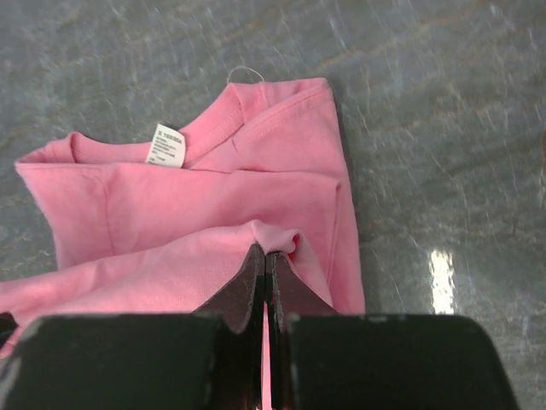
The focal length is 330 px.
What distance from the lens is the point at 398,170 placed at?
0.203 m

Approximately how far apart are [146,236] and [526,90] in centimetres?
26.1

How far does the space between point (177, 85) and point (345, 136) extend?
0.132 meters

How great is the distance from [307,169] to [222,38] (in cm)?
11.5

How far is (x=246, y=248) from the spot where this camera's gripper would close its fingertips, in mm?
23

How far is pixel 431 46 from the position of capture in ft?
0.640

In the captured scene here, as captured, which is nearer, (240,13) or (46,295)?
(46,295)

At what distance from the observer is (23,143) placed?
30.4 centimetres

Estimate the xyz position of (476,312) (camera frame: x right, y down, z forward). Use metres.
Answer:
(0.119, 0.062, 0.191)

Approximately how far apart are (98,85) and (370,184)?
233mm

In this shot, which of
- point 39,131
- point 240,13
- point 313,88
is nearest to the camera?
point 313,88

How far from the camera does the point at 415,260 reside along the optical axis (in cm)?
20.1

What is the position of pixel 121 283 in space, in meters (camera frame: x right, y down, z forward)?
(-0.091, 0.047, 0.201)

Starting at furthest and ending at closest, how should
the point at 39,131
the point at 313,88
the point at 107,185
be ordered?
1. the point at 39,131
2. the point at 107,185
3. the point at 313,88

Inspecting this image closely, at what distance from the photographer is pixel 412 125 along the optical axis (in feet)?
0.655

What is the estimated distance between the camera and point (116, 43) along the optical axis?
0.268m

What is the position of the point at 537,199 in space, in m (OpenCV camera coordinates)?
(0.145, -0.003, 0.181)

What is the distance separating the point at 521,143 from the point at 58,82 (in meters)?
0.349

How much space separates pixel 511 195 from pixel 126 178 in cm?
25.5

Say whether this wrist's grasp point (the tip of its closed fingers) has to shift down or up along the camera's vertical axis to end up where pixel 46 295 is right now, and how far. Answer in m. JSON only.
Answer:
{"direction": "down", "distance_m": 0.037}

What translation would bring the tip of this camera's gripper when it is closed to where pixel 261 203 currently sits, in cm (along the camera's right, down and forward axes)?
(-0.5, -2.2, 6.9)

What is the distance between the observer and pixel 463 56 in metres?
0.190

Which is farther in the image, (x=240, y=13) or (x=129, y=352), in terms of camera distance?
(x=240, y=13)

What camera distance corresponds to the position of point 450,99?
19.3cm

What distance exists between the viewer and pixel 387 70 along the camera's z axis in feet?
0.667

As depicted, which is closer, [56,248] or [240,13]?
[240,13]

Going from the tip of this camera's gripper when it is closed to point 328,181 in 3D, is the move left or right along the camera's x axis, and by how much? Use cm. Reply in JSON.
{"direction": "right", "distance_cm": 3.6}
